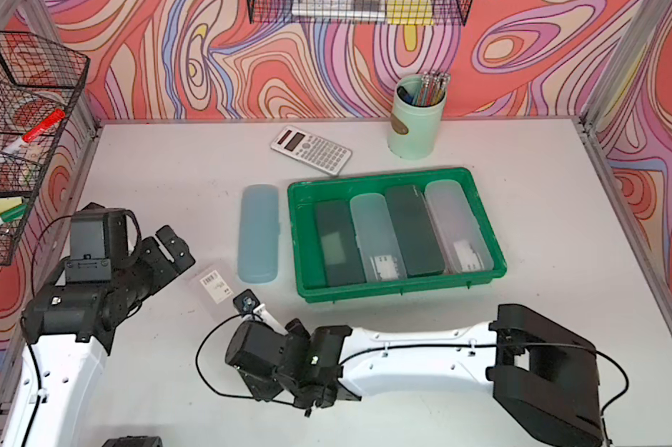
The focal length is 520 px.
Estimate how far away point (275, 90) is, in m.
1.21
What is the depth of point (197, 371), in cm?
62.5
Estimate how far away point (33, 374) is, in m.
0.47
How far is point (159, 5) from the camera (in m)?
1.04
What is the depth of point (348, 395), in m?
0.59
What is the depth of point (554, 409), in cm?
46.1
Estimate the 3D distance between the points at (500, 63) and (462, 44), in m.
0.11
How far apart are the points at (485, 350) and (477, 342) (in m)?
0.01
